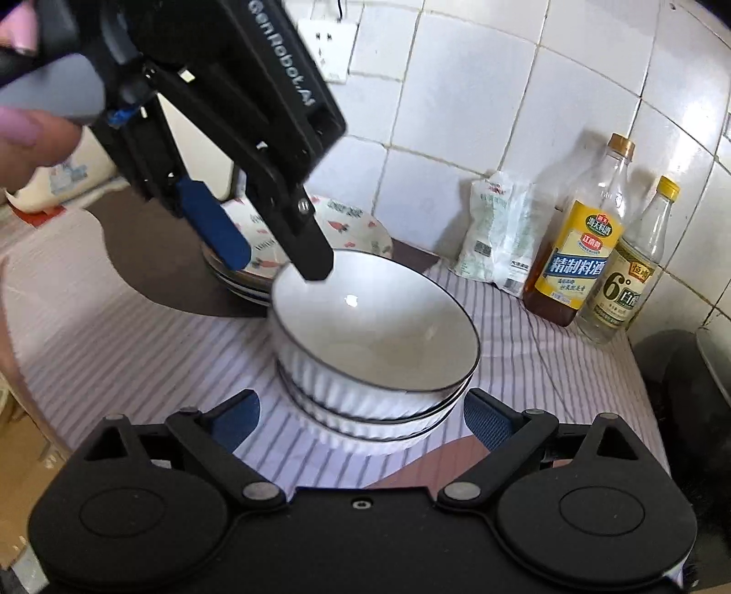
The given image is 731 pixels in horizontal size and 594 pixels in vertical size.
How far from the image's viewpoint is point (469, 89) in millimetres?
341

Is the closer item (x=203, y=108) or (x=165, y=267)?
(x=203, y=108)

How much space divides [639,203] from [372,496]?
490mm

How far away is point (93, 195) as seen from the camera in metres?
0.453

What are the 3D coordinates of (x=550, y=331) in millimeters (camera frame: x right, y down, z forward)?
(239, 19, 389)

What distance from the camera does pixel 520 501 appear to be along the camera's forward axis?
0.166 feet

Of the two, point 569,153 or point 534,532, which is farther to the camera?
point 569,153

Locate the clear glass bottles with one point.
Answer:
[580, 255]

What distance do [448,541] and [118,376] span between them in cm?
29.6

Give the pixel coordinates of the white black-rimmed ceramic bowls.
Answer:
[375, 338]

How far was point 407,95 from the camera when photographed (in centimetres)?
37.3

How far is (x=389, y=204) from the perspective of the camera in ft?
1.537

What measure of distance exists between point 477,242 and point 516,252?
0.178 ft

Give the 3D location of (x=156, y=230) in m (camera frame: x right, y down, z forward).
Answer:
(-0.292, -0.123, 0.410)

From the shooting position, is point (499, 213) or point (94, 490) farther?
point (499, 213)

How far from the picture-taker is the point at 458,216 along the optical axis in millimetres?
444

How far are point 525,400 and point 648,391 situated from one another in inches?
11.09

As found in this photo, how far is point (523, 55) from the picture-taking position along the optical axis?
0.940 ft

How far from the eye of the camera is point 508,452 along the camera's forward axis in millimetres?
69
